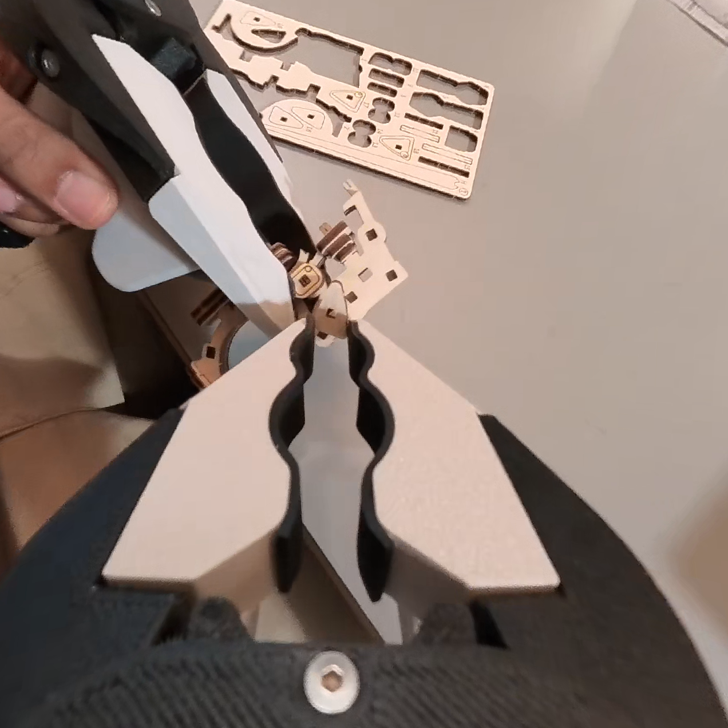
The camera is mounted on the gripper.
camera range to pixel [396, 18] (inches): 11.4
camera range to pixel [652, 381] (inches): 8.7
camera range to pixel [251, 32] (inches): 10.1
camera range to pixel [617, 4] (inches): 13.3
